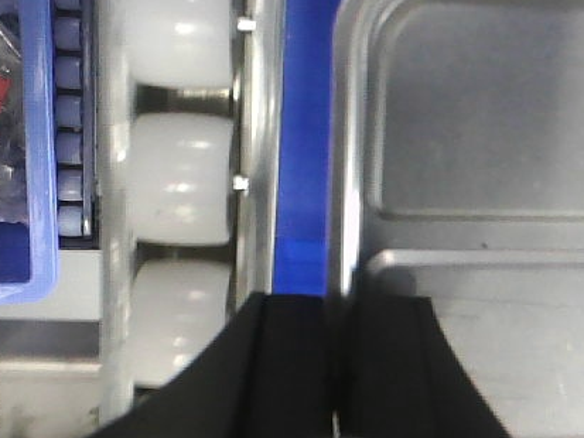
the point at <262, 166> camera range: 164 mm
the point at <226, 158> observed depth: 158 mm
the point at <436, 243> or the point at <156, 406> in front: the point at <156, 406>
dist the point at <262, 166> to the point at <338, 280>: 51 mm
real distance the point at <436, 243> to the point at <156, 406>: 63 mm
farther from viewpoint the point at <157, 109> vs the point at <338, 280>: the point at <157, 109>
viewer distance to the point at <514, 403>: 137 mm
